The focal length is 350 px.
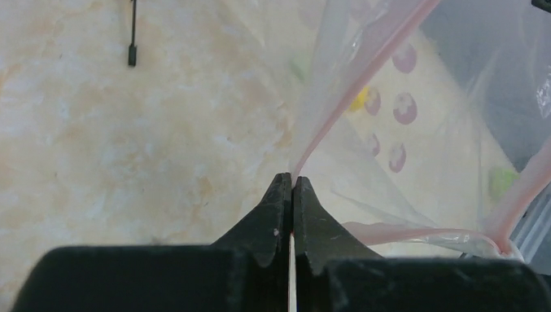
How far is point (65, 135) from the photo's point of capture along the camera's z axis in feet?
1.077

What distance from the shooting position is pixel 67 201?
318 millimetres

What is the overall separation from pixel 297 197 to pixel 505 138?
1.895 ft

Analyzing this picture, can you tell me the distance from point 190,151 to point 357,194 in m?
0.212

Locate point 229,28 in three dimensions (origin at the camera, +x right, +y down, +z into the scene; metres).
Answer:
(-0.054, -0.153, 0.417)

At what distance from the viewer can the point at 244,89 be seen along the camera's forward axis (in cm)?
40.7

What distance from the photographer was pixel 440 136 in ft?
1.697

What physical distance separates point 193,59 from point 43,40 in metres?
0.141

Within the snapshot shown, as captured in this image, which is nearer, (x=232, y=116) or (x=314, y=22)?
(x=232, y=116)

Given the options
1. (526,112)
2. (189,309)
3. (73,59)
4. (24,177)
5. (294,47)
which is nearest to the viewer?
(189,309)

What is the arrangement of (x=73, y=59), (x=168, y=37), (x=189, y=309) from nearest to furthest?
(x=189, y=309) → (x=73, y=59) → (x=168, y=37)

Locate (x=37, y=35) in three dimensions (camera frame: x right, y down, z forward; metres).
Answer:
(-0.227, -0.115, 0.337)

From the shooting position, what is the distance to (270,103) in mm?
415

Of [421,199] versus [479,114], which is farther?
[479,114]

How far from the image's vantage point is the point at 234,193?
1.232 ft

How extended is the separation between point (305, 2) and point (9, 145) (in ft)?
1.198

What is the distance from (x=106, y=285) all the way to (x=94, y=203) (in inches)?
12.97

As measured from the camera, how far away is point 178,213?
35.0cm

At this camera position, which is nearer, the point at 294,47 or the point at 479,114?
the point at 294,47

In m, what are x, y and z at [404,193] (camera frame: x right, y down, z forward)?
(0.174, 0.051, 0.470)

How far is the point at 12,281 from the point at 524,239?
2.081 ft

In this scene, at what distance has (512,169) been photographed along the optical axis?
1.797 feet

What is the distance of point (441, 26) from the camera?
21.96 inches
